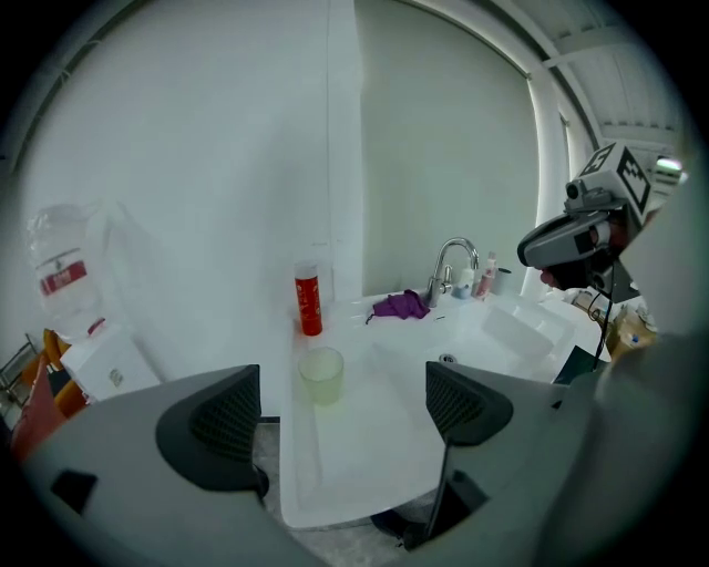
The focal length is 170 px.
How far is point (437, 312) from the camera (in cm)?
56.0
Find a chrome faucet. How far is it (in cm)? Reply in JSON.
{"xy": [433, 290], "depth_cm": 56.7}
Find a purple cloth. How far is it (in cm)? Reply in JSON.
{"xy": [400, 306], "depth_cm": 53.4}
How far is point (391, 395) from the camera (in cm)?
36.0
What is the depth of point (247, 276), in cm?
46.8
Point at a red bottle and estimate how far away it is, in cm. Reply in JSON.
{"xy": [308, 301], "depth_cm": 42.0}
